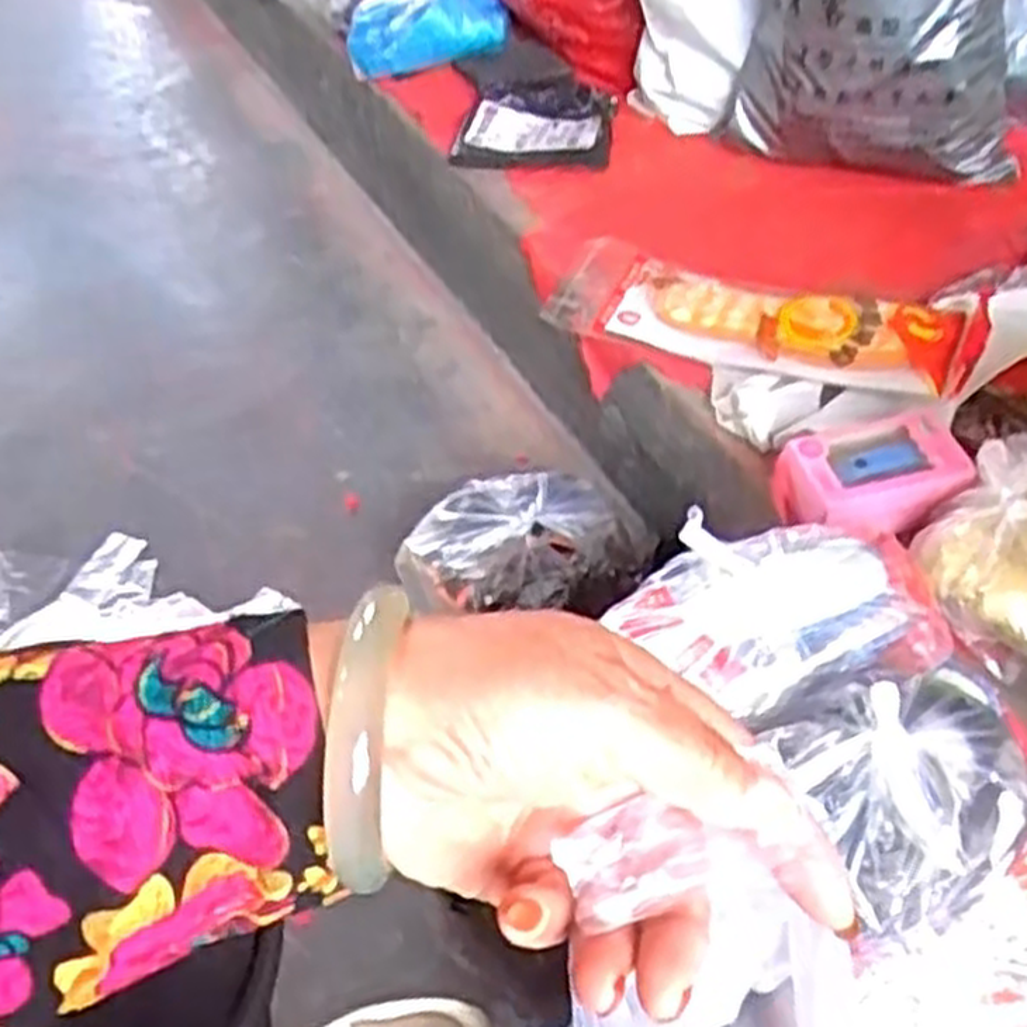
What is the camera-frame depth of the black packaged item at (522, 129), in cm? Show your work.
Opposite edges: (456, 137), (611, 135)
Actual size parallel to the image plane ≈ 14.7 cm
Size in the image = sqrt((611 - 456)^2 + (137 - 135)^2) = 155 px
Focal length ≈ 1090 px
Distance from the camera = focal length * actual size / size in the image = 1090 * 14.7 / 155 = 103.4 cm
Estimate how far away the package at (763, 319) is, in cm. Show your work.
Opposite edges: (560, 288), (980, 353)
Actual size parallel to the image plane ≈ 32.7 cm
Size in the image = sqrt((980 - 560)^2 + (353 - 288)^2) = 425 px
Distance from the camera = focal length * actual size / size in the image = 1090 * 32.7 / 425 = 83.9 cm
